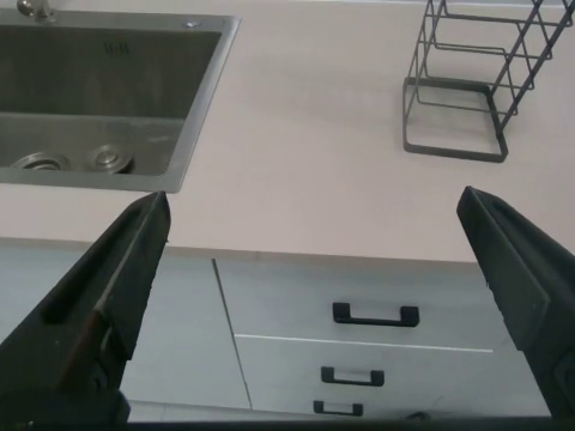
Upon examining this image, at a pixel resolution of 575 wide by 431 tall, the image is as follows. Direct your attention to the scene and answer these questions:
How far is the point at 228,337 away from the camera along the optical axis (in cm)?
54.7

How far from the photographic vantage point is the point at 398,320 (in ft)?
1.56

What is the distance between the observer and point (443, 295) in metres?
0.43

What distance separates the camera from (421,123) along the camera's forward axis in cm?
49.5

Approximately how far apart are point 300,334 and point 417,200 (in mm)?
249

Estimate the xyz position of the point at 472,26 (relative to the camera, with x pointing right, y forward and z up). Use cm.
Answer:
(33.7, 70.5, 34.3)

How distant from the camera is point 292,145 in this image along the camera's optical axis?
460 mm

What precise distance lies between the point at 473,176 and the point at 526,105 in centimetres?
19.4

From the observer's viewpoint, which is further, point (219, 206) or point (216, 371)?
point (216, 371)

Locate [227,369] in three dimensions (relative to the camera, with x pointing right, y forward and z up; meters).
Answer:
(-0.102, 0.656, -0.262)

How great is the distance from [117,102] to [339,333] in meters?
0.60

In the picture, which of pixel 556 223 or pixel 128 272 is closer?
pixel 128 272

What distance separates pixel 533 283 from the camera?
8.9cm

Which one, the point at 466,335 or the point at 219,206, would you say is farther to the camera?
the point at 466,335

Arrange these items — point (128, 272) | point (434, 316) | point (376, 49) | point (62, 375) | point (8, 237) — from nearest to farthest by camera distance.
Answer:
point (62, 375) → point (128, 272) → point (8, 237) → point (434, 316) → point (376, 49)

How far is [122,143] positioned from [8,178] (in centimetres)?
33.7

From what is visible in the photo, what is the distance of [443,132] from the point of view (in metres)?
0.49

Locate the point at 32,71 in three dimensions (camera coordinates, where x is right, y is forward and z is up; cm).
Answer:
(-47.6, 72.6, 27.0)

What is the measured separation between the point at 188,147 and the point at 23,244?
192 millimetres

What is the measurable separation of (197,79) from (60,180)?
1.220 ft

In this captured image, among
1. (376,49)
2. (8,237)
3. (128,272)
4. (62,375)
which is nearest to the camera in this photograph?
(62,375)

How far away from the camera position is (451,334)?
1.685 feet

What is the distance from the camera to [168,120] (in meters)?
0.77
